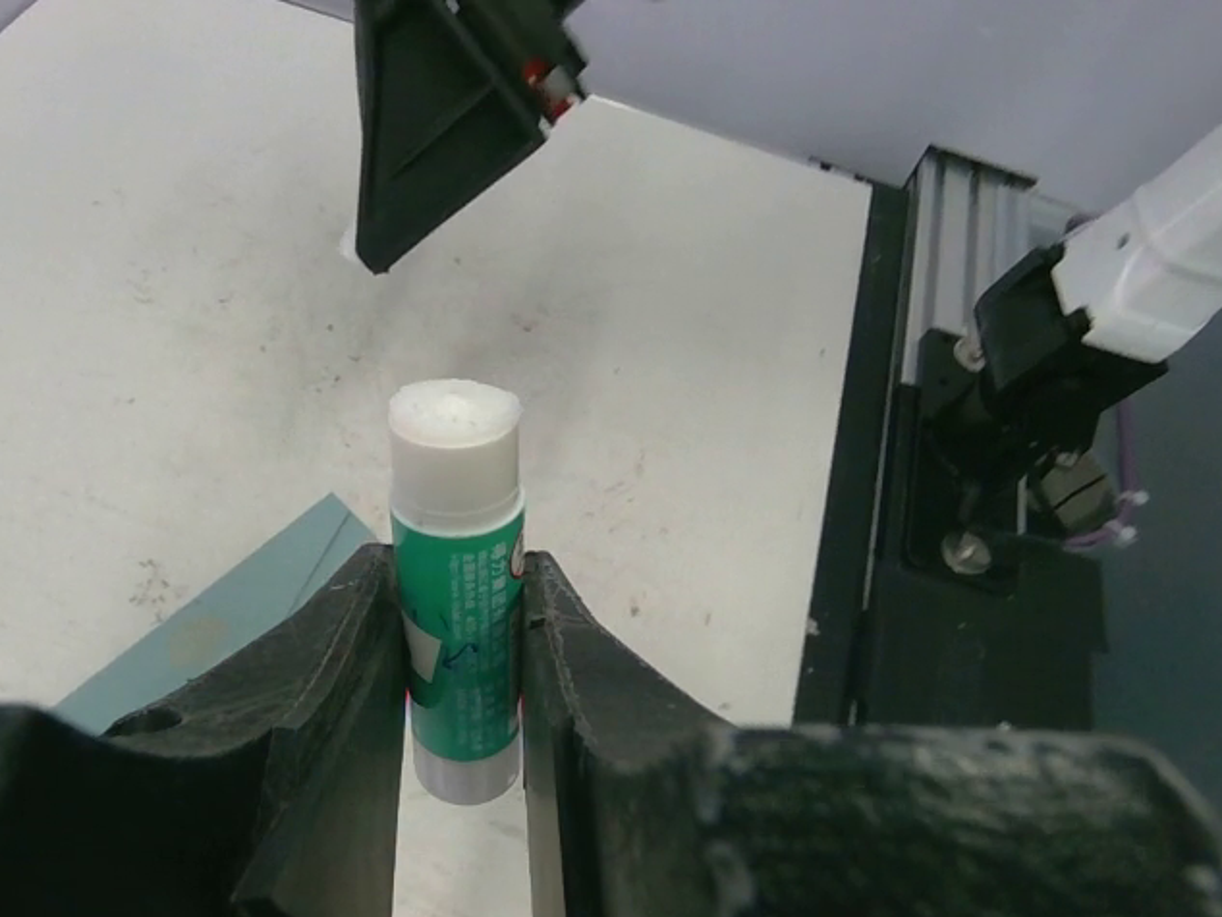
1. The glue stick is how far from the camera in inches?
4.3 inches
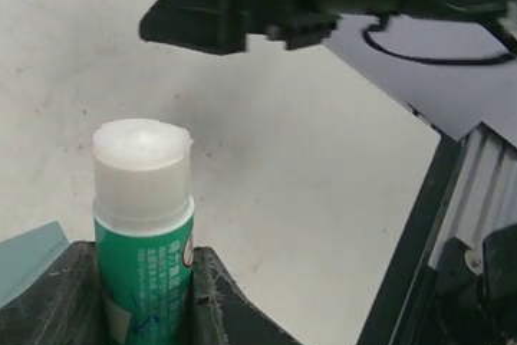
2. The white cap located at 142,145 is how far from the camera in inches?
4.3 inches
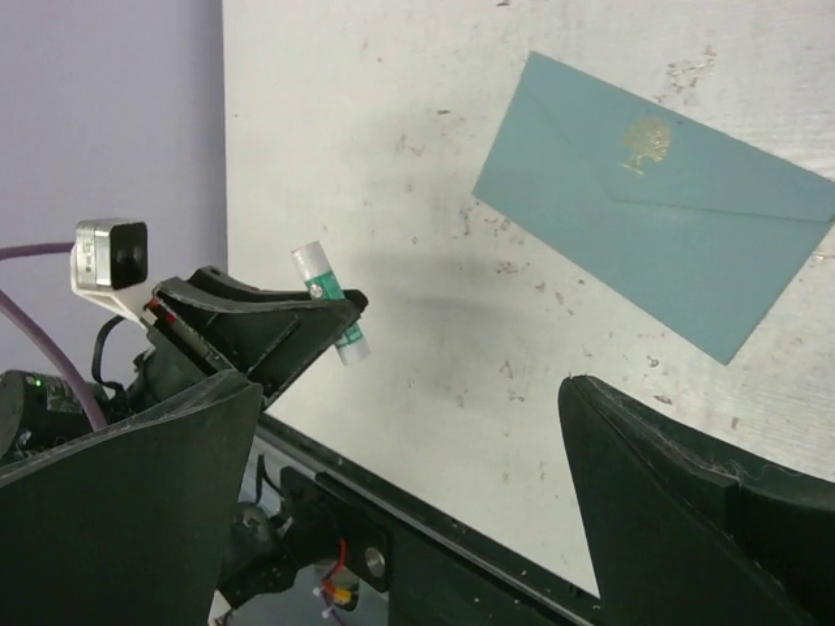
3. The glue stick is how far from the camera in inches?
13.9 inches
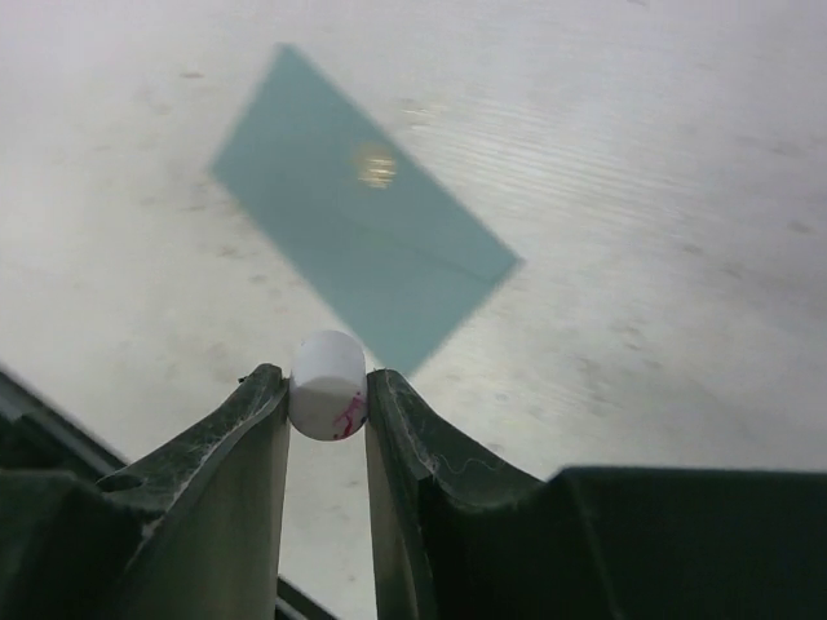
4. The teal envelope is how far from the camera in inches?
14.0 inches
